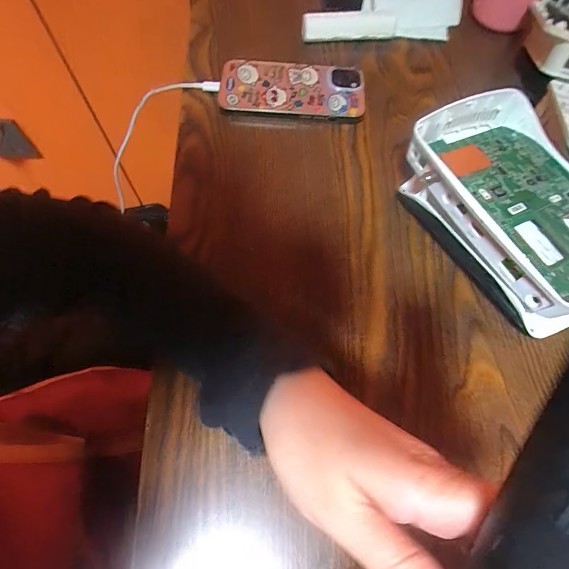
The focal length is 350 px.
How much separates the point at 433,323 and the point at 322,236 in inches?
4.43

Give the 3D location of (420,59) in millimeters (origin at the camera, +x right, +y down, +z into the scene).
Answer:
(150, -249, 384)

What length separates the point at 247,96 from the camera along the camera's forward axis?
0.337 meters

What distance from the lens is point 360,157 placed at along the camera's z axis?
0.327 m

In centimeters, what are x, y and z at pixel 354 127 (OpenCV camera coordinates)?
(6.8, -15.4, 34.1)

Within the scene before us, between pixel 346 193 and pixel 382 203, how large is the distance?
0.034 metres

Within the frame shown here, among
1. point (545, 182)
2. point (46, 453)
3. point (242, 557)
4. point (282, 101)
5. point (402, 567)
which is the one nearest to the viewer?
point (402, 567)

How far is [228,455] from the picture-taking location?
22.7 centimetres

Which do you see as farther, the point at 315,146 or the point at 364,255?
the point at 315,146

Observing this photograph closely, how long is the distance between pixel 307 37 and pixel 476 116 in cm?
19.4

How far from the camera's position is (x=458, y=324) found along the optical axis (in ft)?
0.878

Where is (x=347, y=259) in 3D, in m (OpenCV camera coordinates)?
(0.052, -0.021, 0.286)

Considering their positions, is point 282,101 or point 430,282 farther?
point 282,101

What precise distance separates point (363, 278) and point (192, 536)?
211 mm

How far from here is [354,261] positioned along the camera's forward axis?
0.287 meters

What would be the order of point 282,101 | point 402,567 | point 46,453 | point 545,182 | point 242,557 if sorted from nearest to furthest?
1. point 402,567
2. point 242,557
3. point 46,453
4. point 545,182
5. point 282,101

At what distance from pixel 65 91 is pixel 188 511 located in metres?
0.731

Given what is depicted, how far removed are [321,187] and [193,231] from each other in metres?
0.119

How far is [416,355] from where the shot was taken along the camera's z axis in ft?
0.854

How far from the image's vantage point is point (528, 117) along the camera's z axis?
30.4 cm

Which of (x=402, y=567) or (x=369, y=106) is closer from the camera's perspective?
(x=402, y=567)

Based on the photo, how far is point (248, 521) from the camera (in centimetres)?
21.5

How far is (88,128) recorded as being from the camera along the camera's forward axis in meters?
0.716
